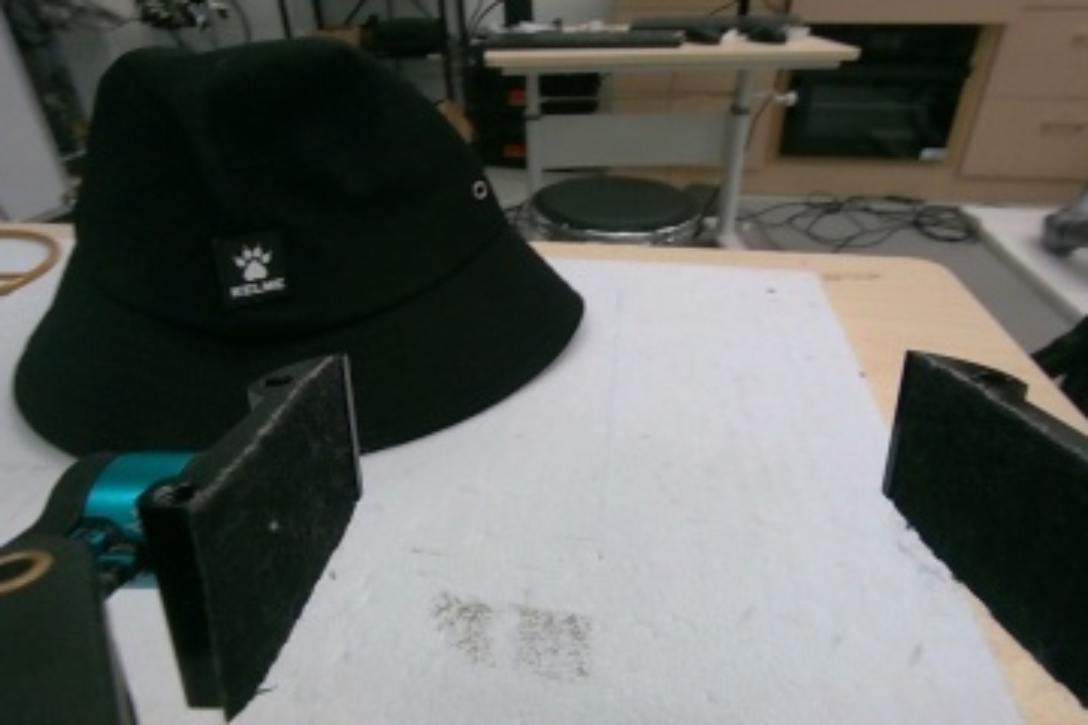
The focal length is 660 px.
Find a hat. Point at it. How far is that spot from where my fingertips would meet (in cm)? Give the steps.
Where the fingertips would meet: at (603, 412), depth ≈ 11.2 cm
Hat: at (276, 228), depth ≈ 29.7 cm
Forward = object depth − fingertip depth = 29.7 − 11.2 = 18.5 cm
Right of the fingertips ≈ -13.4 cm
Down from the fingertips ≈ -7.0 cm
Distance = √(forward² + right² + down²) = √(18.5² + (-13.4)² + (-7.0)²) = 23.9 cm
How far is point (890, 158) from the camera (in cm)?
254.6
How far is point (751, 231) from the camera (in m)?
2.346
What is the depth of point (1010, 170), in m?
2.451
